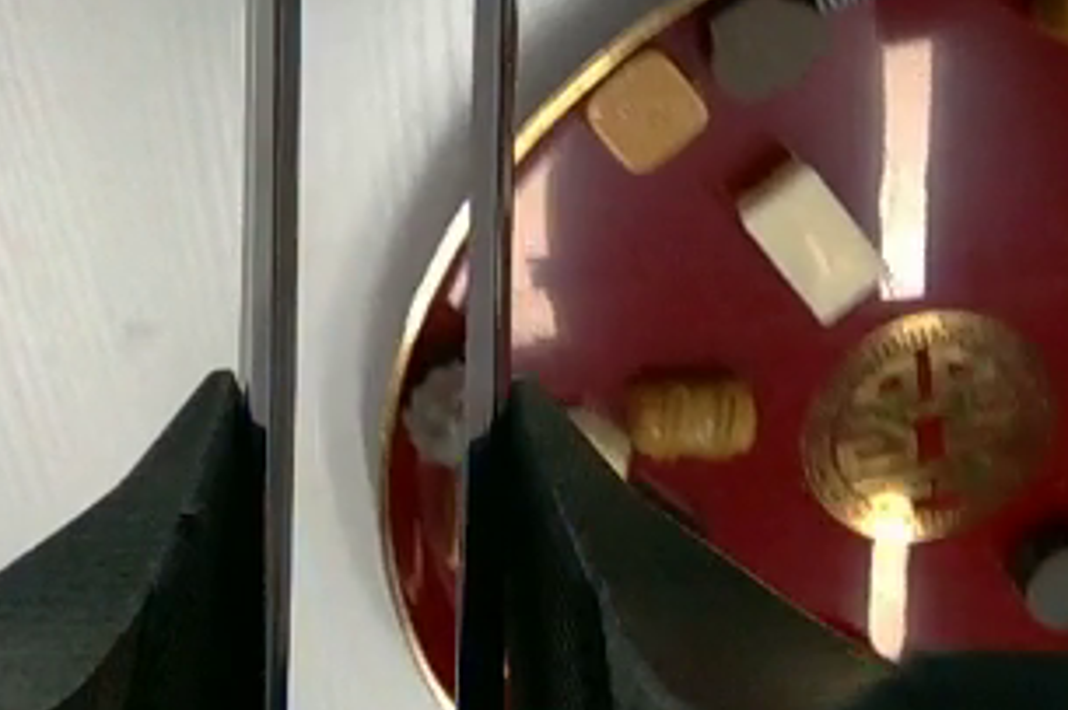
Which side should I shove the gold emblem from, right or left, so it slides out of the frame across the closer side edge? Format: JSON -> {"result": "left"}
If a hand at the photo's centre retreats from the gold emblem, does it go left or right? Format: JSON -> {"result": "left"}
